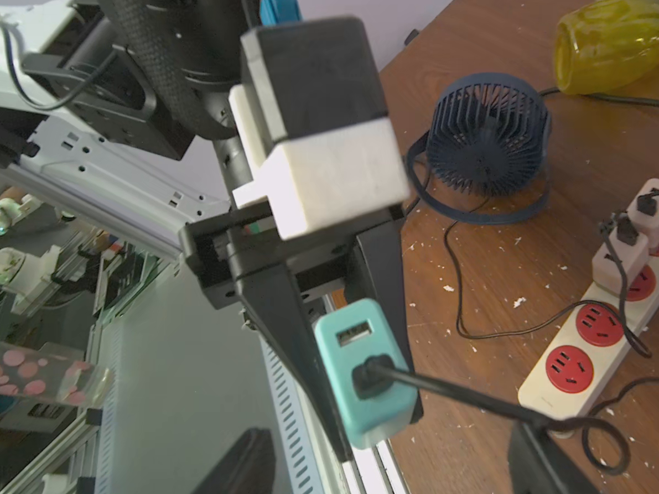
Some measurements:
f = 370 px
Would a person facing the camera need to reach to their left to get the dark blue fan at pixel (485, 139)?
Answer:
yes
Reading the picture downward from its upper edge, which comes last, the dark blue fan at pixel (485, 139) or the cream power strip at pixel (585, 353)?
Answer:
the cream power strip
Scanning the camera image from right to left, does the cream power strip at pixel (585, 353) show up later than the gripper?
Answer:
no
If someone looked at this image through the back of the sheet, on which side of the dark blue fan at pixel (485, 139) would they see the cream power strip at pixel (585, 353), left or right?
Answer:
left
